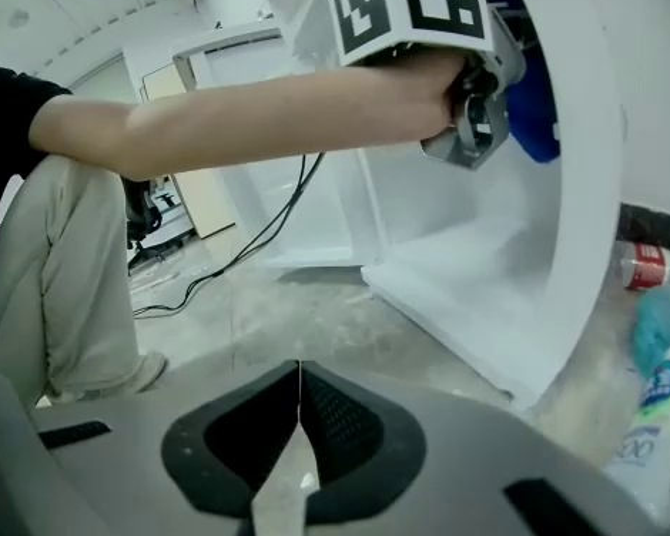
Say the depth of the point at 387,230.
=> About 13 inches.
